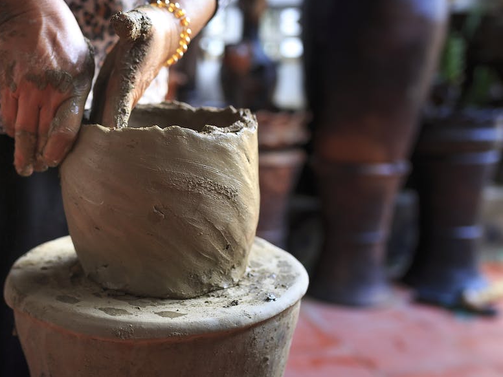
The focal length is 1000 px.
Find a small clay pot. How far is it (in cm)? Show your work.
Position in the image: (164, 200)
Endpoints: (78, 257), (256, 138)
Size in pixels = sqrt((256 - 78)**2 + (257 - 138)**2) = 214 px
Real size ~ 19.9 cm
Depth = focal length * real size / size in pixels = 1000 * 19.9 / 214 = 93.0 cm
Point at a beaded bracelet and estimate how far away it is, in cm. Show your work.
Position in the image: (183, 25)
Endpoints: (169, 0), (182, 55)
Size in pixels = sqrt((182 - 169)**2 + (55 - 0)**2) = 57 px
Real size ~ 5.8 cm
Depth = focal length * real size / size in pixels = 1000 * 5.8 / 57 = 101.8 cm
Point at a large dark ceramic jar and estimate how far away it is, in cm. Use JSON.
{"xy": [365, 104], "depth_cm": 210.0}
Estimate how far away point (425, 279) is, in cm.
239.2
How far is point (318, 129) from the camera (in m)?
2.226
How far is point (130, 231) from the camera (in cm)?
92.0
